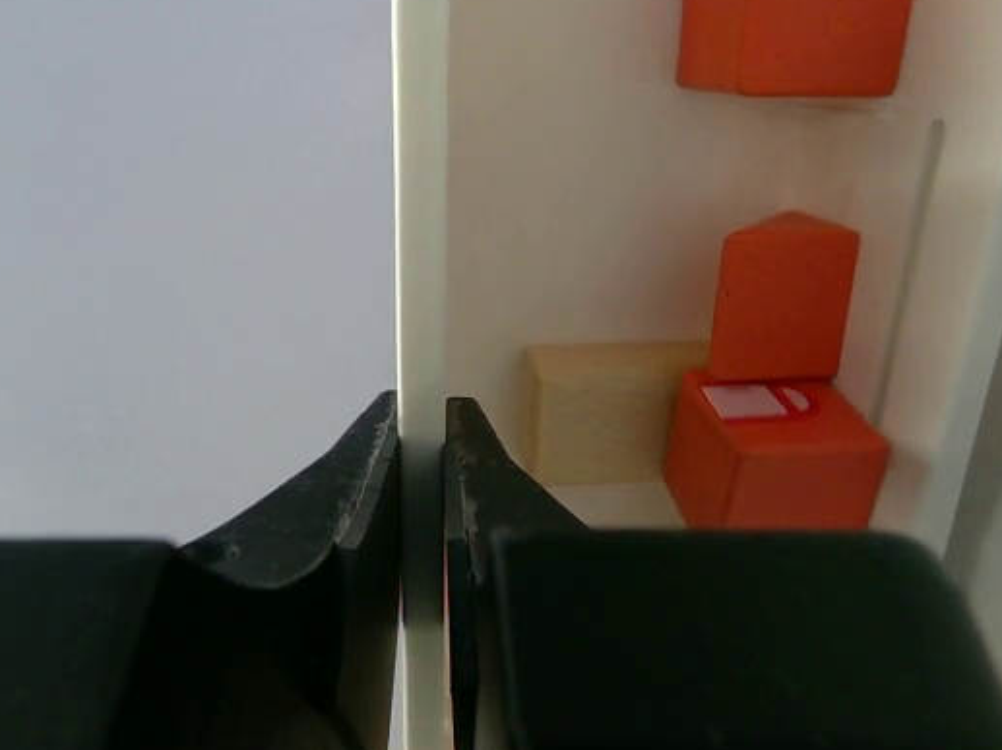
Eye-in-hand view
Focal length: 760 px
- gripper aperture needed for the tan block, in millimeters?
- 37 mm
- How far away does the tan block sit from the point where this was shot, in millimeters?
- 184 mm
